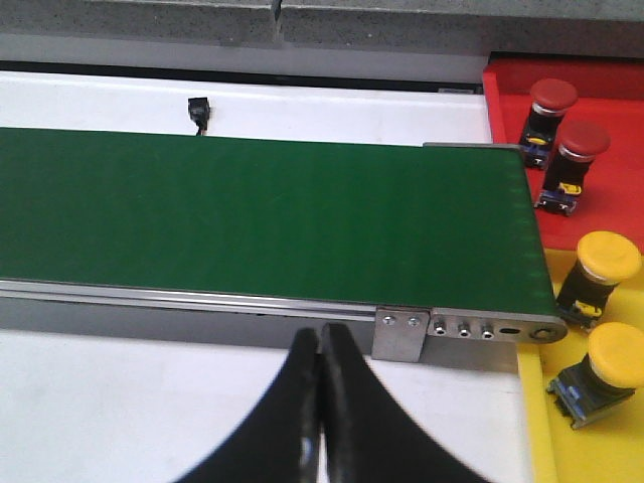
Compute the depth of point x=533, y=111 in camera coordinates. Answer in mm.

432 mm

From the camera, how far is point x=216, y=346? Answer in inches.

14.5 in

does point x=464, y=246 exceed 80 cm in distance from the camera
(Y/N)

N

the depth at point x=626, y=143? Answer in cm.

49.1 cm

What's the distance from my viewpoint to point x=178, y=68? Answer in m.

0.576 m

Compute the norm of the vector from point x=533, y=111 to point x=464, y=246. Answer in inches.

6.9 in

